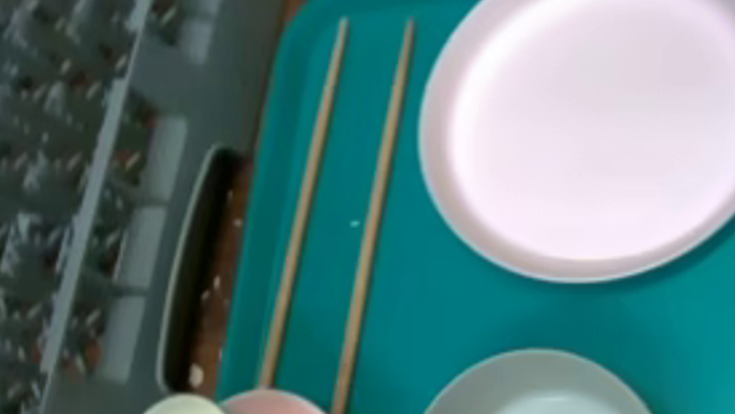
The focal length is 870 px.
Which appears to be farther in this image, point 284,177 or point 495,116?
point 284,177

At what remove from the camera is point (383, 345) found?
47.0cm

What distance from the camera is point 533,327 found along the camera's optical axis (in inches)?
17.08

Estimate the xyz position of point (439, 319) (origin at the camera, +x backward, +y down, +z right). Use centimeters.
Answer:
(-46.0, 6.1, 3.9)

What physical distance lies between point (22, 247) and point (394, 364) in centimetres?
27.7

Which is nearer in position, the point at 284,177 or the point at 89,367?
the point at 89,367

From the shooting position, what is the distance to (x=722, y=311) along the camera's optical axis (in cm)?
39.4

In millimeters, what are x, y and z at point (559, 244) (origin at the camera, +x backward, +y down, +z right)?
(-437, 19, 99)

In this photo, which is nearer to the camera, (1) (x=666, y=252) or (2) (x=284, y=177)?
(1) (x=666, y=252)

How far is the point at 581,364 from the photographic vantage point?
0.38 meters

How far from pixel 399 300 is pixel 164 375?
14.4cm

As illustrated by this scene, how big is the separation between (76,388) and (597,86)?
1.026 ft

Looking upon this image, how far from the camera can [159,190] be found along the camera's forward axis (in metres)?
0.50

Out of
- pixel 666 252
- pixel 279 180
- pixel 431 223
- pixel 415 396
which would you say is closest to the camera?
pixel 666 252

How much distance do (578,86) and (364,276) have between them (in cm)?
15.5

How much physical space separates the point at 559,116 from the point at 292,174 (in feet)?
0.55

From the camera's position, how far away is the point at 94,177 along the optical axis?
0.47 metres

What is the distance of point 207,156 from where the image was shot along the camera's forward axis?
21.05 inches

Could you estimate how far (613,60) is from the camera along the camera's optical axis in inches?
18.08

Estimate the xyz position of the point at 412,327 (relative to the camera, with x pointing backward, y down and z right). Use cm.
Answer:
(-46.6, 6.6, 2.5)

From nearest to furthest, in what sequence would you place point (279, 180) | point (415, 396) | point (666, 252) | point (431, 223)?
point (666, 252), point (415, 396), point (431, 223), point (279, 180)

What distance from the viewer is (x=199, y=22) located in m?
0.54

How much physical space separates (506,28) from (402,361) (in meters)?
0.19
